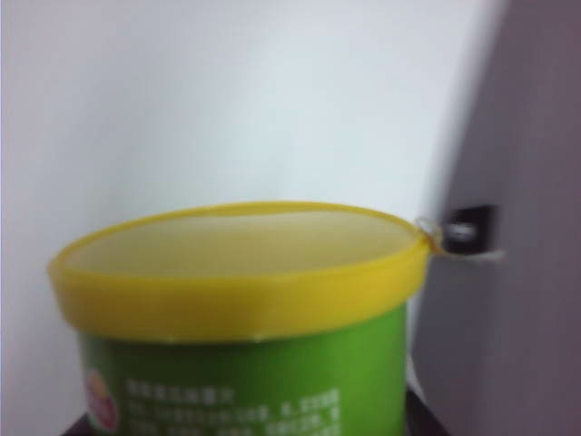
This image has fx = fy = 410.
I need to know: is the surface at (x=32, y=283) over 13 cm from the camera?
Yes.
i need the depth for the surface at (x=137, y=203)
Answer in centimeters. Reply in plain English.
The camera sees the surface at (x=137, y=203) at a depth of 20.0 cm.
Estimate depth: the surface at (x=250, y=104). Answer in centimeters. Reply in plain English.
Relative to the camera, the surface at (x=250, y=104) sits at a depth of 22.7 cm.
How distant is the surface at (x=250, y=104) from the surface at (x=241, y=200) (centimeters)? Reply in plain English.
A straight line from the surface at (x=241, y=200) to the surface at (x=250, y=104) would be 5.3 cm long.
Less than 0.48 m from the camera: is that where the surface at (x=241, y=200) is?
Yes.
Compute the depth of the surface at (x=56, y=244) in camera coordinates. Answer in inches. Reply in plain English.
The camera is separated from the surface at (x=56, y=244) by 7.3 in.
